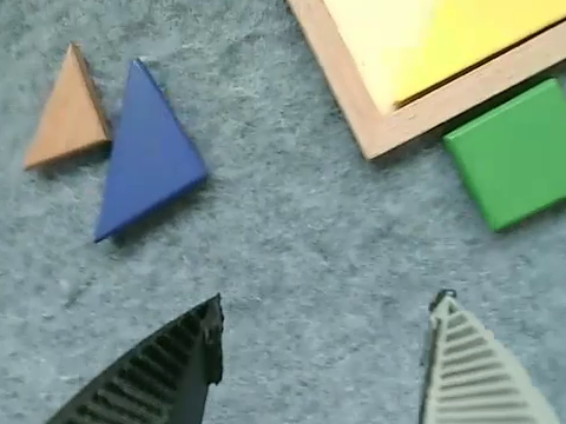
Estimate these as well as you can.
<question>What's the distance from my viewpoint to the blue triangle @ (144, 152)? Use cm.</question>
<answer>18.1 centimetres.</answer>
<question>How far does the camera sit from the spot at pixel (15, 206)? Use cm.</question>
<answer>19.7 centimetres.</answer>
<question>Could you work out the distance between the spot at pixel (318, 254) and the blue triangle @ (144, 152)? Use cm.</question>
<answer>7.1 centimetres.</answer>
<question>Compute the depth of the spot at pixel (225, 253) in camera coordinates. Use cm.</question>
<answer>19.3 centimetres.</answer>
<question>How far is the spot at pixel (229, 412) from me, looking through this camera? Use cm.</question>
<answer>20.1 centimetres.</answer>
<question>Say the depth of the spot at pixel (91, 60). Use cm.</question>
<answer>18.9 centimetres.</answer>
